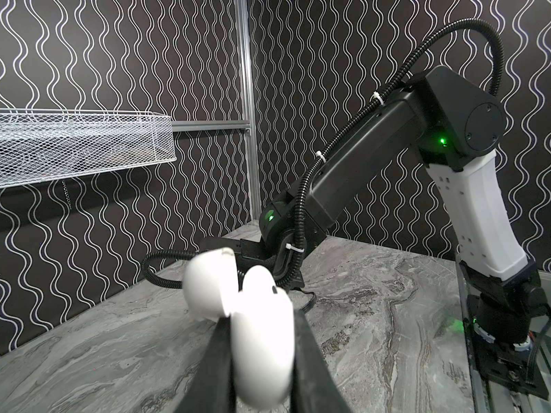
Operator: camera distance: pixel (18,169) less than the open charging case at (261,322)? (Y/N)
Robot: N
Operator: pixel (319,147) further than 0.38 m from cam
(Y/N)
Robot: Y
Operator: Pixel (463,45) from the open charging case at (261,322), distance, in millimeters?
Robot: About 775 mm, straight-line.
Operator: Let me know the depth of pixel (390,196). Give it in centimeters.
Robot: It's 74.9 cm away.
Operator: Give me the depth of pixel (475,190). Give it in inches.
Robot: It's about 12.2 in away.
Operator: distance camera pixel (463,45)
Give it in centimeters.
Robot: Approximately 55.5 cm.
